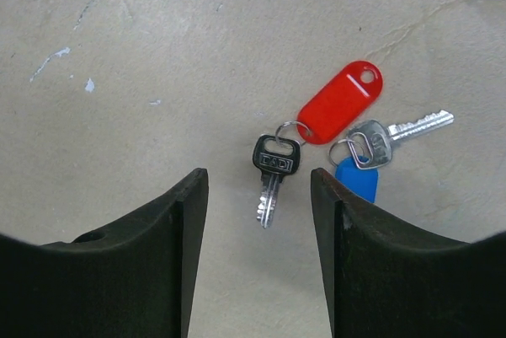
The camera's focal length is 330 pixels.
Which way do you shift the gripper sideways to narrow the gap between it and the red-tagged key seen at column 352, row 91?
right
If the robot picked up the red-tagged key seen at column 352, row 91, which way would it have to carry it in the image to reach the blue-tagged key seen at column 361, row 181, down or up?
down
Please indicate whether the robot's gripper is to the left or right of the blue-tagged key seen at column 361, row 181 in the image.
left
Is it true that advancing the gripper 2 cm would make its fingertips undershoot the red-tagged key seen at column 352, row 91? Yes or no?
yes
